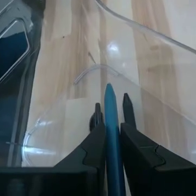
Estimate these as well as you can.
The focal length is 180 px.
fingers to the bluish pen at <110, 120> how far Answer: About 0.9 centimeters straight-line.
